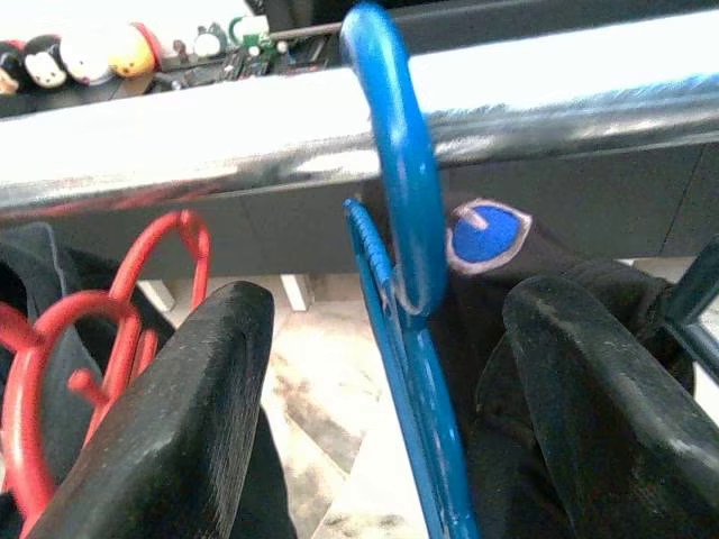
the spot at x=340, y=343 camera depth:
112 cm.
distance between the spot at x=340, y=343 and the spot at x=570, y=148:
105 cm.
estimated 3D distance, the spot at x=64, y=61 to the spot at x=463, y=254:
118 cm.
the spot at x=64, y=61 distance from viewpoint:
102 cm.
